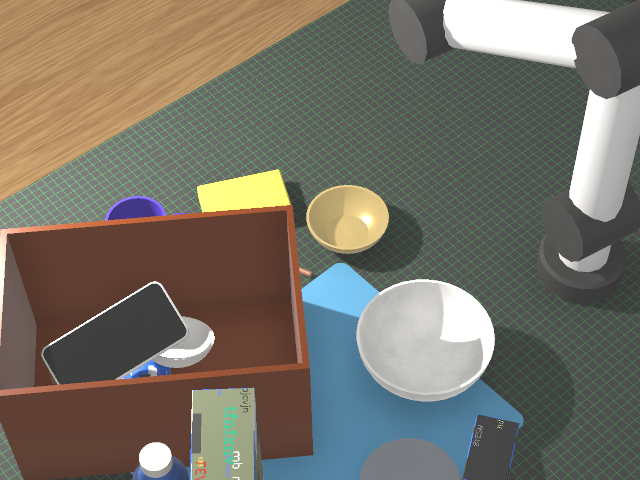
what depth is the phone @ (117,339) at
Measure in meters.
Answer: Somewhere near 1.37 m.
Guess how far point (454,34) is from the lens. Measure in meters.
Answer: About 1.37 m from the camera.
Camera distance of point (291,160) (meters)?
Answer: That's 1.65 m.
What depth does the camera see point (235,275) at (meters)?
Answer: Point (235,275) sits about 1.47 m away.
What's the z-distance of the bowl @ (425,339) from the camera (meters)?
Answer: Estimated at 1.48 m.
